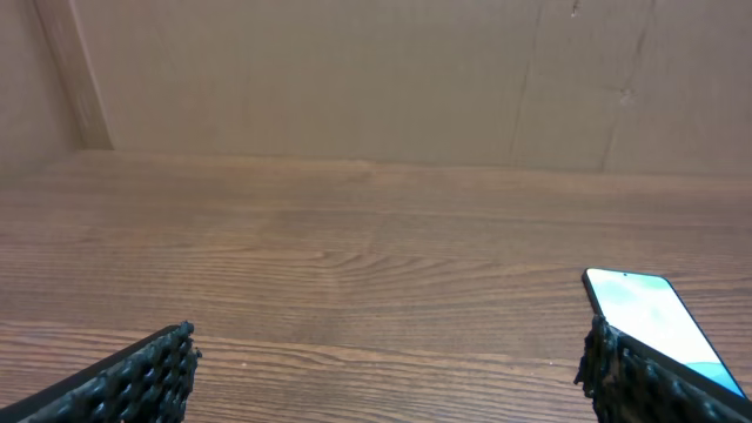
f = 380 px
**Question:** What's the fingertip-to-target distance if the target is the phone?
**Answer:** 33.9 cm

